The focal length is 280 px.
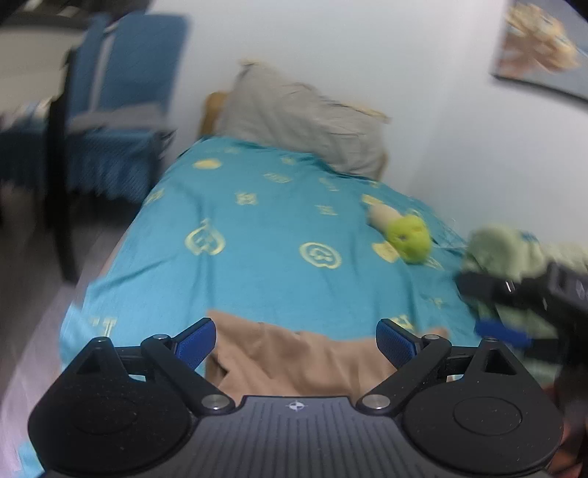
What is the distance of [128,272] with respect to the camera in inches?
11.60

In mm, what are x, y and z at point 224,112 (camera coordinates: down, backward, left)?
(-579, -979, 294)

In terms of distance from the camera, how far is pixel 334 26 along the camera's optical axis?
37.50 inches

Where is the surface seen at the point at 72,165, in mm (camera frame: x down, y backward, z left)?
(-314, -679, 793)

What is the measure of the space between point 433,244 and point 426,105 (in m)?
0.904

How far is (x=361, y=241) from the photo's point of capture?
584 mm

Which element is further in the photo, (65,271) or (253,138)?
(253,138)

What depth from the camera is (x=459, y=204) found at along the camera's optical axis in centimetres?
107.8

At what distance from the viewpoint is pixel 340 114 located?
1.034 m

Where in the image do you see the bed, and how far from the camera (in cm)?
(279,235), 49.1 cm

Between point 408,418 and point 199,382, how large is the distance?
55 mm

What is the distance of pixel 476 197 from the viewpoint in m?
0.981

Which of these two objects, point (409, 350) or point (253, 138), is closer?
point (409, 350)

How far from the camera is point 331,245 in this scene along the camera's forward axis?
52.4cm

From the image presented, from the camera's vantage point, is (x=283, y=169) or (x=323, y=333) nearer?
(x=323, y=333)

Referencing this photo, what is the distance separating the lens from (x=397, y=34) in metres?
0.969

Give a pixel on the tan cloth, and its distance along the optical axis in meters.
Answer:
(294, 360), 0.244 meters

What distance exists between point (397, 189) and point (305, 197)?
951 millimetres

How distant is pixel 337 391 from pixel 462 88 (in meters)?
1.518
